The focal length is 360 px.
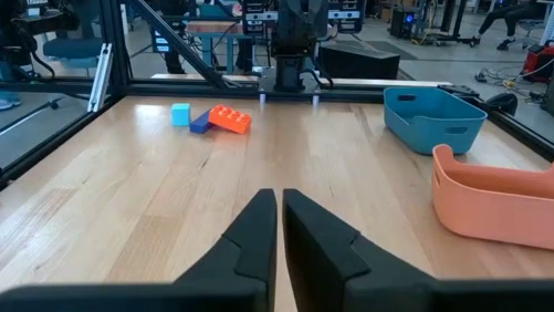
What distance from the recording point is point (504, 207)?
344 mm

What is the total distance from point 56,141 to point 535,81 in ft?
15.72

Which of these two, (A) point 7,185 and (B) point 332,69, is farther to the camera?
(B) point 332,69

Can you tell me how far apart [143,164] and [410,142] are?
386 mm

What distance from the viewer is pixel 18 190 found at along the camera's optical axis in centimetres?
39.3

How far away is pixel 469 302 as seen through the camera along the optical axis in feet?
0.12

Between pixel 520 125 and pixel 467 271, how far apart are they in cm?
39.7

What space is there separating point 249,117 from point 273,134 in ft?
0.17

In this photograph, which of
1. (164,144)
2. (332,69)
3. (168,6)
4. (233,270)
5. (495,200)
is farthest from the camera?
(332,69)

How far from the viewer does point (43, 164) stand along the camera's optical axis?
0.45 metres

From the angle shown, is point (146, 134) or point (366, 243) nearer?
point (366, 243)

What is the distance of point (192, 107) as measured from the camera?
0.69m

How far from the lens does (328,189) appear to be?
0.44 m

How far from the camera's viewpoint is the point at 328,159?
0.51 meters

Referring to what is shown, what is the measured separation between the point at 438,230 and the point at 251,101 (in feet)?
1.48

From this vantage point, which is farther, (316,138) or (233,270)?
(316,138)

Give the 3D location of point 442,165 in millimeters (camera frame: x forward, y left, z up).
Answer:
(423, -188, -10)

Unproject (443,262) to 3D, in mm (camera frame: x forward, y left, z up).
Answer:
(338, -150, -96)

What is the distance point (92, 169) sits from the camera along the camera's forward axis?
1.470 ft

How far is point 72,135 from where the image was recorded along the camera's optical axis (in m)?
0.55

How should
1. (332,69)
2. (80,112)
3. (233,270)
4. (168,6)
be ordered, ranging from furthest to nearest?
(332,69), (168,6), (80,112), (233,270)

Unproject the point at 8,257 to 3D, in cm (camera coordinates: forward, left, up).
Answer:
(30.0, 24.0, -9.1)

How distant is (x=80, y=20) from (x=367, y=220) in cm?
74.2
